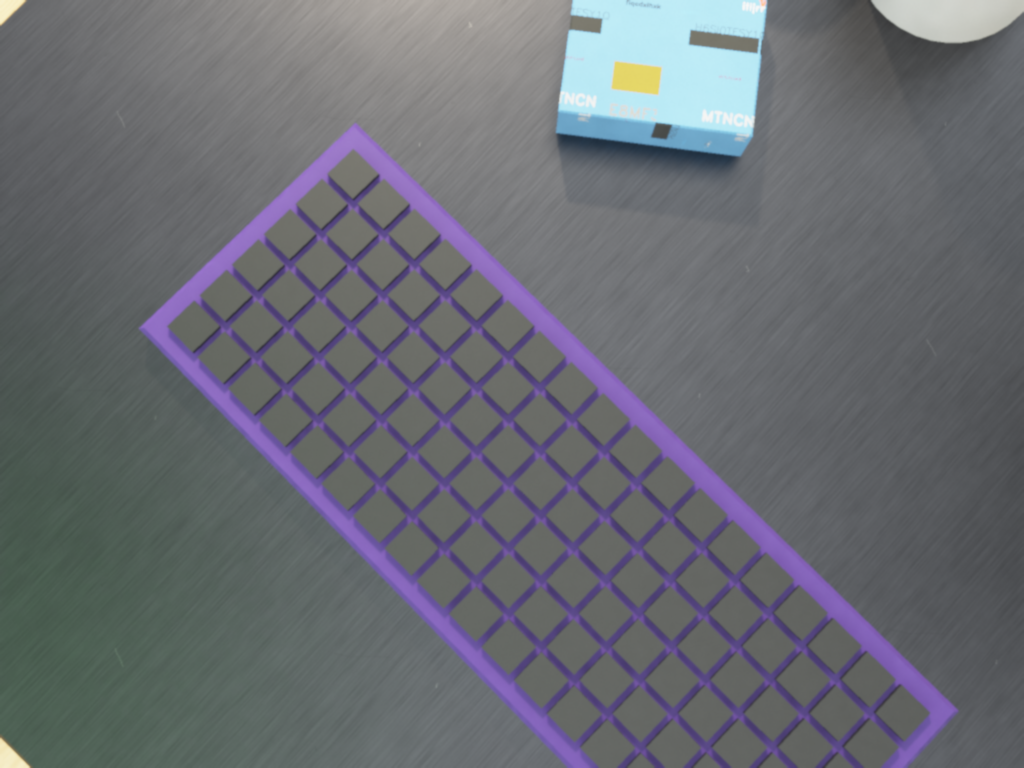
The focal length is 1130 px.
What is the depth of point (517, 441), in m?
0.477
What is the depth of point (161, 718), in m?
0.479
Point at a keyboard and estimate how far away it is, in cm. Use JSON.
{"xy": [527, 492], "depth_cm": 47.5}
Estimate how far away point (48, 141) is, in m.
0.512
